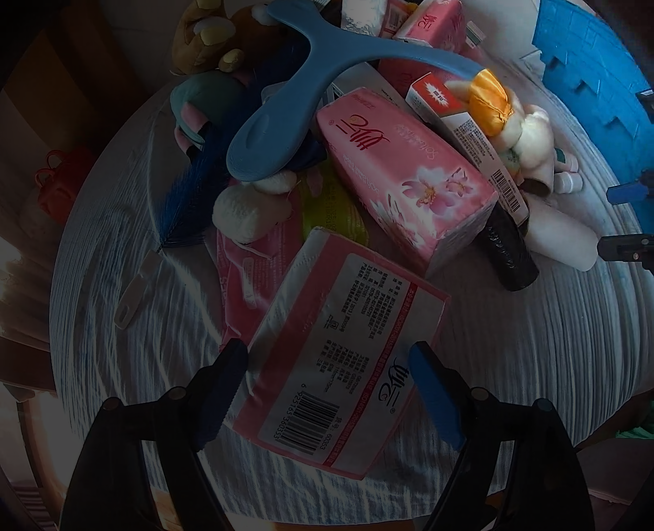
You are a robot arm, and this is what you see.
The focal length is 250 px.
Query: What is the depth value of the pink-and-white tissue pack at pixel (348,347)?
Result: Approximately 116 mm.
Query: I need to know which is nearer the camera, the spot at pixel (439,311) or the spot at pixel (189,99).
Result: The spot at pixel (439,311).
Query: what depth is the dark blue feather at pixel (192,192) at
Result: Approximately 192 mm.
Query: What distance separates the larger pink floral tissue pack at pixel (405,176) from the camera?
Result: Approximately 117 mm.
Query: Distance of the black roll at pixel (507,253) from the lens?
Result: Approximately 147 mm.
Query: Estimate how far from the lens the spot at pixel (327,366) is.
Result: Approximately 113 mm.
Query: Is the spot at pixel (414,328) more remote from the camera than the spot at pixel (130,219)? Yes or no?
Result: No.
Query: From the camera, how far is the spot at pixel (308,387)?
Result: Approximately 111 mm.
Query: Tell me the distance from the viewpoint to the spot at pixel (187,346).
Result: Approximately 178 mm.
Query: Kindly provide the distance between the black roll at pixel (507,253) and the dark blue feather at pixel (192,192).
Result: Approximately 261 mm.
